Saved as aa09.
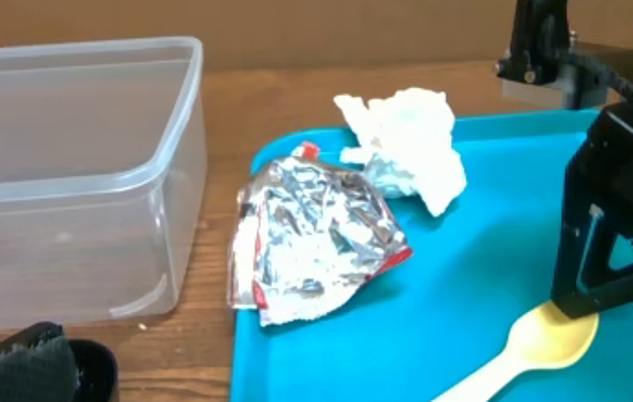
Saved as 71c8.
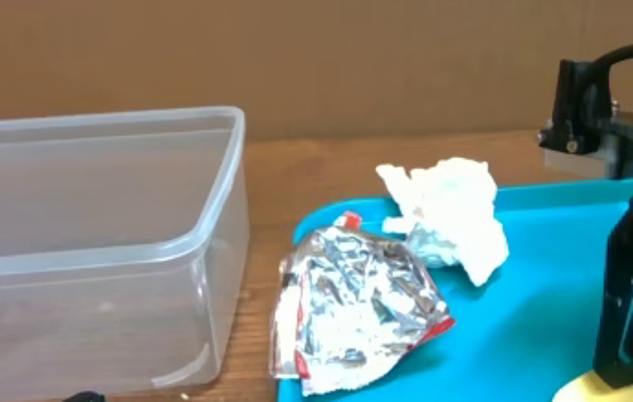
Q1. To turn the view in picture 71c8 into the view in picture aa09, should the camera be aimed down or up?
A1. down

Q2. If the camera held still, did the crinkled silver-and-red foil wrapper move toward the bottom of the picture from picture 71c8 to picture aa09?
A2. no

